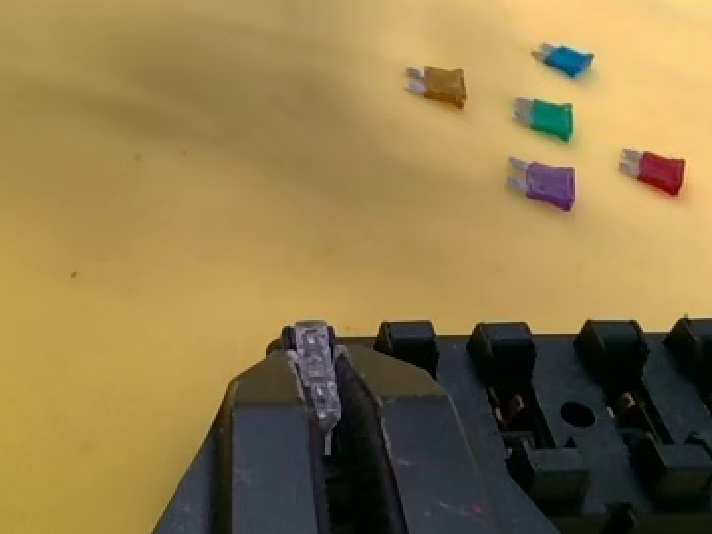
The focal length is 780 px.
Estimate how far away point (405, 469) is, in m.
0.070
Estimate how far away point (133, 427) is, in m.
0.133
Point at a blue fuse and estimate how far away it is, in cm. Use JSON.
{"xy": [564, 60], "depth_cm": 28.5}
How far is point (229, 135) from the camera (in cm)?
20.9
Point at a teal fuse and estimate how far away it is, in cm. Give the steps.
Position in the image: (534, 112)
Opposite edges: (514, 115), (571, 122)
Size in the image = sqrt((571 - 514)^2 + (122 - 115)^2) = 57 px
Actual size ≈ 1.8 cm
Depth = focal length * actual size / size in the image = 780 * 1.8 / 57 = 24.6 cm
